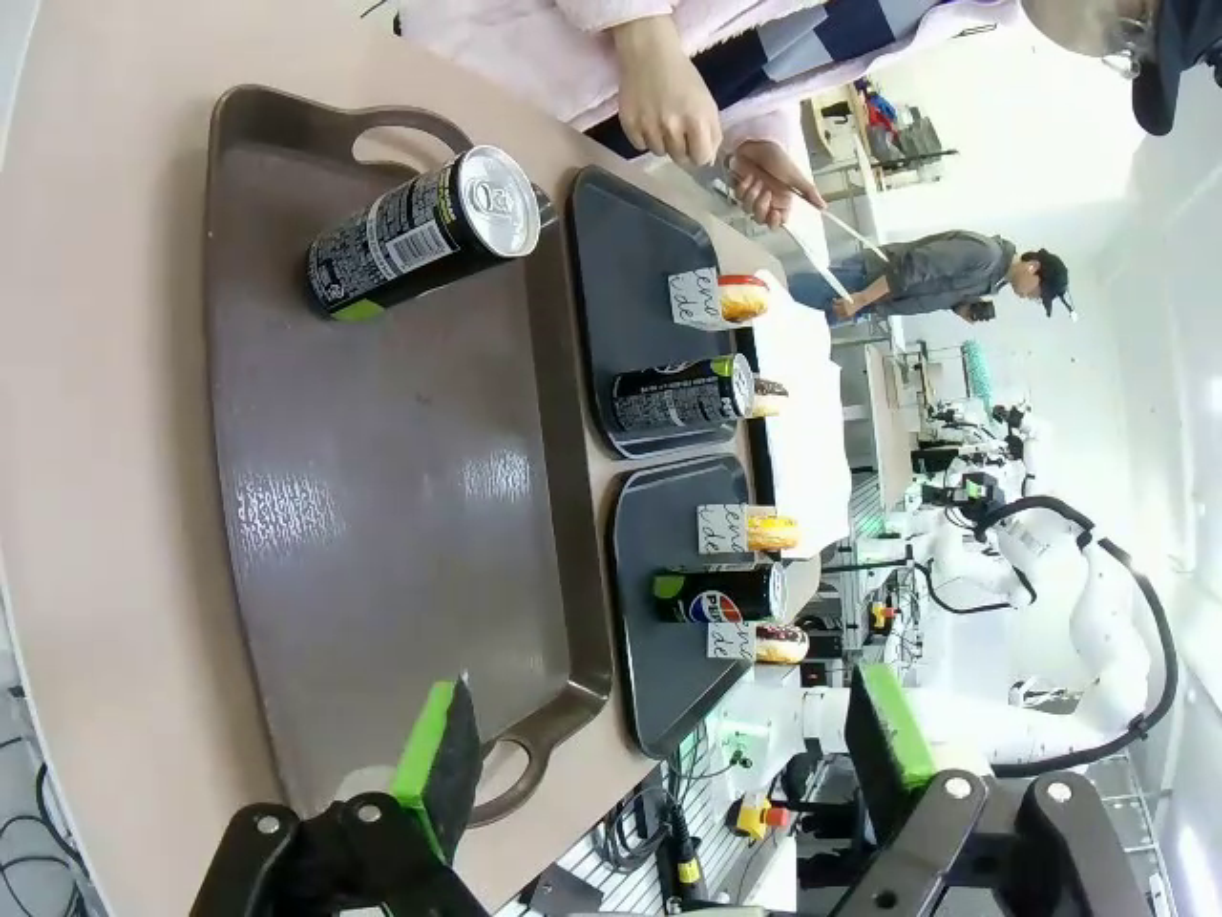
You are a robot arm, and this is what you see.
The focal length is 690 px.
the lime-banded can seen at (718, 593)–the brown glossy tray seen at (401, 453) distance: 0.319 m
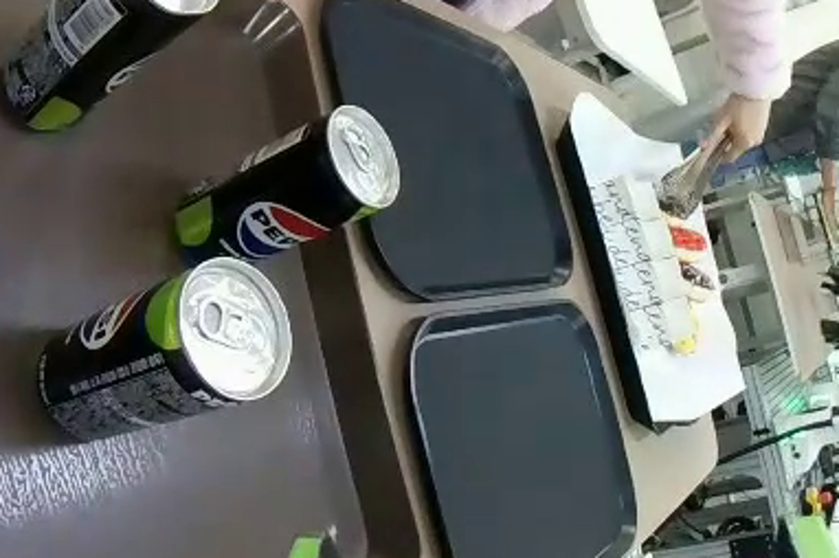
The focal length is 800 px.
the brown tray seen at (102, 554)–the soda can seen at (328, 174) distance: 0.200 m
